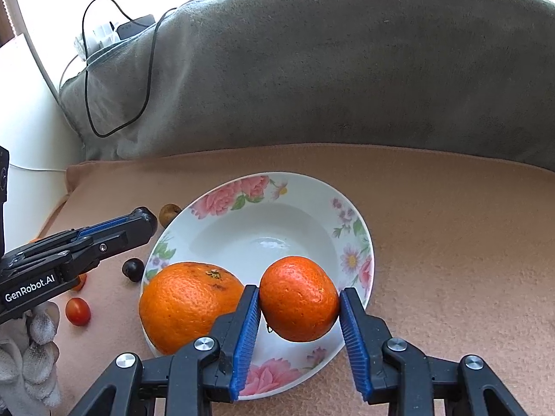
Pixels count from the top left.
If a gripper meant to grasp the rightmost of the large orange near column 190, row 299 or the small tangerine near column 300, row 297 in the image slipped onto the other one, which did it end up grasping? the large orange
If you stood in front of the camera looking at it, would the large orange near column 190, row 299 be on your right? yes
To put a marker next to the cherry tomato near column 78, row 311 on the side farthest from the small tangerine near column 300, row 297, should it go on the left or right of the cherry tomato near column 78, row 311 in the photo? left
